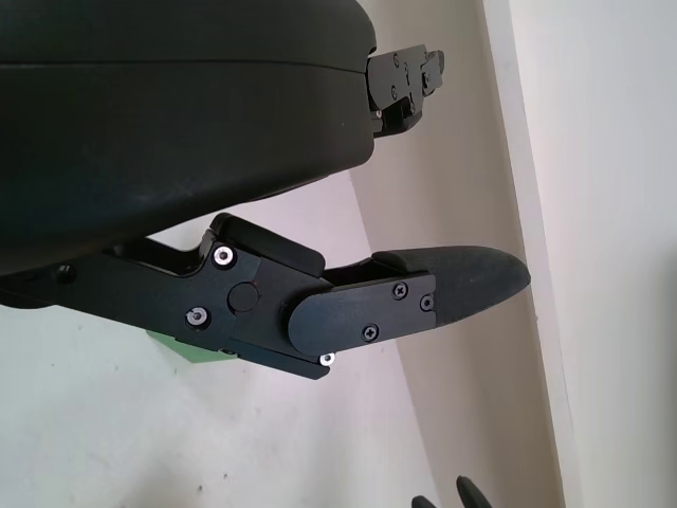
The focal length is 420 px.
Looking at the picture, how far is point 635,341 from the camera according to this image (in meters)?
0.554

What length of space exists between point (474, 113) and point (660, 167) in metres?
0.223

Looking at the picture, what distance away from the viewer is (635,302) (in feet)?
1.757

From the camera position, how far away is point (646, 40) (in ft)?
1.449

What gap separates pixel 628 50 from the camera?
447 millimetres

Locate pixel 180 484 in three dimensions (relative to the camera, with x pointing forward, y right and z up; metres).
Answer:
(0.235, -0.090, -0.134)

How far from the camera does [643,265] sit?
518mm

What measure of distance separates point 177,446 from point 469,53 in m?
0.485

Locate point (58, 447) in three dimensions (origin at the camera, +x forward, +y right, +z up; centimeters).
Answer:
(17.6, -12.0, -8.4)

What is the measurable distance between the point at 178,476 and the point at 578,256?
512 mm

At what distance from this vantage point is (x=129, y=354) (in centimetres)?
22.0

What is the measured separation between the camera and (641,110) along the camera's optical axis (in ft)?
1.520

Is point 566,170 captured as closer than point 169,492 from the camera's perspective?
No

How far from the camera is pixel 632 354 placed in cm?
56.0

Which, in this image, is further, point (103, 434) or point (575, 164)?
point (575, 164)

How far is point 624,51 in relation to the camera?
447 millimetres

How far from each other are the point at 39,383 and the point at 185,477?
0.108 meters

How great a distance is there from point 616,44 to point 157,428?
22.04 inches

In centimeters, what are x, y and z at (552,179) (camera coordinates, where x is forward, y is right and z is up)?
(50.3, 26.2, 8.6)

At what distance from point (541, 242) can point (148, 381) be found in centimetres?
46.8

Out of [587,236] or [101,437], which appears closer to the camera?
[101,437]
